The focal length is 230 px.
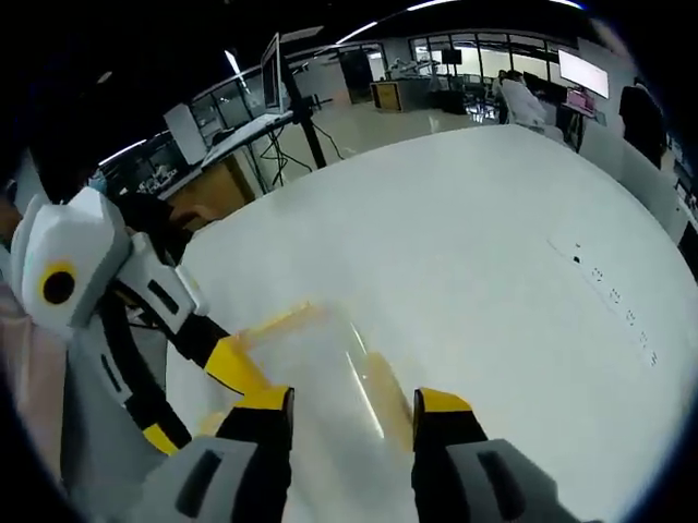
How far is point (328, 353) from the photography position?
0.697ft

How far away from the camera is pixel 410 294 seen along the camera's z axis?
23.3 cm

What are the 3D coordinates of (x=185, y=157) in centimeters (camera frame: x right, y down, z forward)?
(-330.5, -245.8, 324.7)

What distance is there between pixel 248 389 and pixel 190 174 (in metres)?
1.638

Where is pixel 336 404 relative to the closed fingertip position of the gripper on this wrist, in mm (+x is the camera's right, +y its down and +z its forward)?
(-23, 55, 52)

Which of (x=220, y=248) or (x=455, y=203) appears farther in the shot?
(x=220, y=248)

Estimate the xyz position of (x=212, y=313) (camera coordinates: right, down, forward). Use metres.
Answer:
(-0.197, 0.049, 0.283)

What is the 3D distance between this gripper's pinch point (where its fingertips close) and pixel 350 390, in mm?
73

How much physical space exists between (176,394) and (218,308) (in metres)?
0.142

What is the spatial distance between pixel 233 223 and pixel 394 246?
0.348 metres

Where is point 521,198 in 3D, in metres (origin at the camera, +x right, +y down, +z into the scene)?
(0.290, -0.137, 0.291)

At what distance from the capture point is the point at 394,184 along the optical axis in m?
0.379

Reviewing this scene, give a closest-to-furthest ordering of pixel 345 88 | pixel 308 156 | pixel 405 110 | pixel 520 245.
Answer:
pixel 520 245
pixel 308 156
pixel 405 110
pixel 345 88

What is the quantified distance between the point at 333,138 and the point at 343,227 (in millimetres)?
3200

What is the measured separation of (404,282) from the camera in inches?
9.62

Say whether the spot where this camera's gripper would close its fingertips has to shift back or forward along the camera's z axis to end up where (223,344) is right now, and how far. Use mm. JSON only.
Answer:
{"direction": "back", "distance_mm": 25}

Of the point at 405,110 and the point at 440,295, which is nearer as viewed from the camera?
the point at 440,295

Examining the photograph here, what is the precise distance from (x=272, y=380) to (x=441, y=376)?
0.527ft

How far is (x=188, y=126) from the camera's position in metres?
2.910

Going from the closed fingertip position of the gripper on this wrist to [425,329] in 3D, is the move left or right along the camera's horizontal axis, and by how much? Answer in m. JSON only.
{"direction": "right", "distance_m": 0.060}

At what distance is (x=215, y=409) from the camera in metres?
0.192

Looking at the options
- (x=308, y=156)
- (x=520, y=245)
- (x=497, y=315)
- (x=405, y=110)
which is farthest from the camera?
(x=405, y=110)

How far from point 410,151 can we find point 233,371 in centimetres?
54.3

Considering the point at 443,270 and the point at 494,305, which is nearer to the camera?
the point at 494,305

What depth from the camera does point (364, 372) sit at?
0.194m

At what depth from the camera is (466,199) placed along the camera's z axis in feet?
1.024

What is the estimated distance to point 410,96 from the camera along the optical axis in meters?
3.129
